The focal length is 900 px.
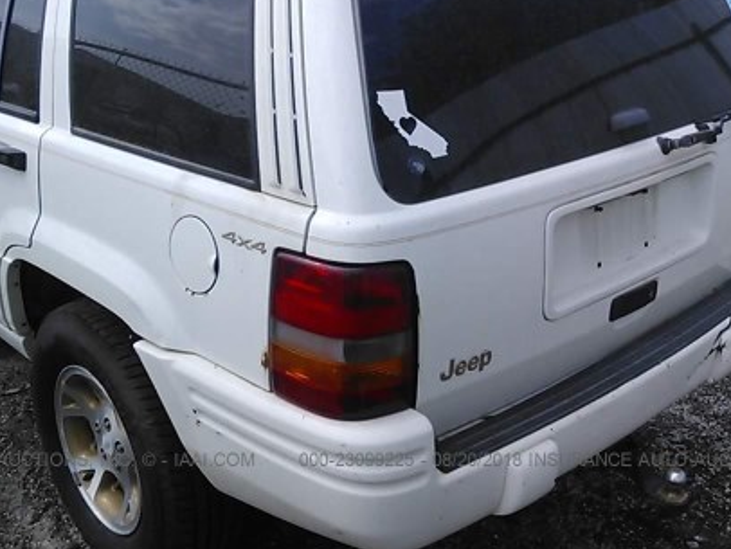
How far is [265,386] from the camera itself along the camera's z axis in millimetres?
1986

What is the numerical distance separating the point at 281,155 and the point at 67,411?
1302mm

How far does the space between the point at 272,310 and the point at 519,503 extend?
28.9 inches

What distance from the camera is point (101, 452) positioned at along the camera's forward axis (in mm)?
2613

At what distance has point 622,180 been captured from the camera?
2279 mm

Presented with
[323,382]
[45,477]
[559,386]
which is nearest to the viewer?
[323,382]

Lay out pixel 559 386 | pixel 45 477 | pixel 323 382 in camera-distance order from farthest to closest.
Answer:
pixel 45 477 > pixel 559 386 > pixel 323 382

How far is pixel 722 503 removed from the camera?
308cm

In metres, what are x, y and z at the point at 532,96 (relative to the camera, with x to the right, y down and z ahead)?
(0.39, -0.42, 2.14)

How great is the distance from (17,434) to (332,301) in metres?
2.03

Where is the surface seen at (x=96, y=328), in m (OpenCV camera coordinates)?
(-0.73, 0.15, 2.39)

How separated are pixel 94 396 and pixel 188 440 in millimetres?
569

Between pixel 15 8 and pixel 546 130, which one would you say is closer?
pixel 546 130

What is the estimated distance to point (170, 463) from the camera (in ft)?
7.50

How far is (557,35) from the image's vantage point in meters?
2.23

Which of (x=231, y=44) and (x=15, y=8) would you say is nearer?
(x=231, y=44)

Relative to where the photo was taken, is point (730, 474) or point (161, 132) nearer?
point (161, 132)

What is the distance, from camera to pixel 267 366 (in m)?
1.96

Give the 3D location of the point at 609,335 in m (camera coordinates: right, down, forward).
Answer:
(0.64, 0.16, 2.43)

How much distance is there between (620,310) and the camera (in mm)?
2418

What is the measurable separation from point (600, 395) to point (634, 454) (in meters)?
1.09

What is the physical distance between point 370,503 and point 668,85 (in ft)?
4.63

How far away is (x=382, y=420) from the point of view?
1.92m
